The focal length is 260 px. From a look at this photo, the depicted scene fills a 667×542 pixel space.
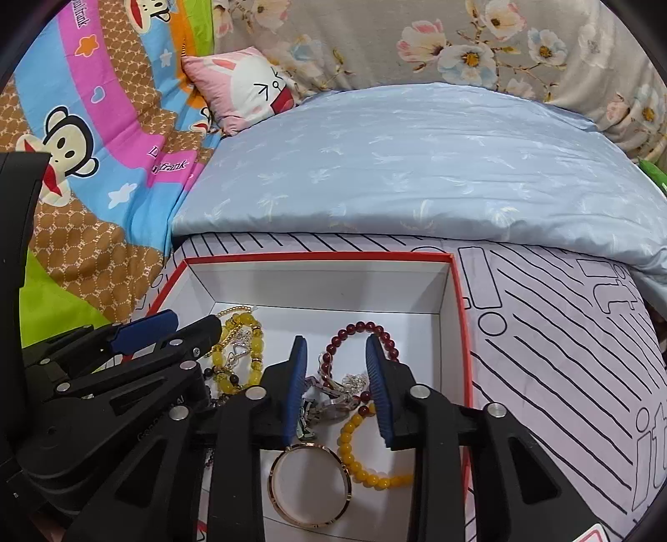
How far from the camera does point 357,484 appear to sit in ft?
0.403

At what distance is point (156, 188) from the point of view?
37.5 cm

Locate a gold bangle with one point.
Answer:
(310, 483)

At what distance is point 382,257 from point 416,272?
2.6 cm

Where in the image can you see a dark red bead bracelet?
[362,329]

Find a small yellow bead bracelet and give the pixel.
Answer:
(367,462)

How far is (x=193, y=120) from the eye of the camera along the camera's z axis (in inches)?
21.19

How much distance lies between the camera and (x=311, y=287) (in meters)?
0.202

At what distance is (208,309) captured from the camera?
24.4 cm

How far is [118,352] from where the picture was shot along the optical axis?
108mm

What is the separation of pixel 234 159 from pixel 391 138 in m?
0.311

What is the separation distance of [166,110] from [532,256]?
0.812 m

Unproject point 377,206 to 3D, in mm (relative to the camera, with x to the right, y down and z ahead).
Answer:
(44, -77, 257)

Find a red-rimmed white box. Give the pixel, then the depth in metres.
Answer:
[317,258], 0.179 metres

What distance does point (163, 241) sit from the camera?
0.337 m

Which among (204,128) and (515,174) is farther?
(204,128)

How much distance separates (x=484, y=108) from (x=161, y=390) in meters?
0.857

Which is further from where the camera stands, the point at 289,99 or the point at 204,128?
the point at 289,99

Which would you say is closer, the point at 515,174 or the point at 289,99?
the point at 515,174

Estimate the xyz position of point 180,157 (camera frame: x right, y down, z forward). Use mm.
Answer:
(-331, -264, 437)

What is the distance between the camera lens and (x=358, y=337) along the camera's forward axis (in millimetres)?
197
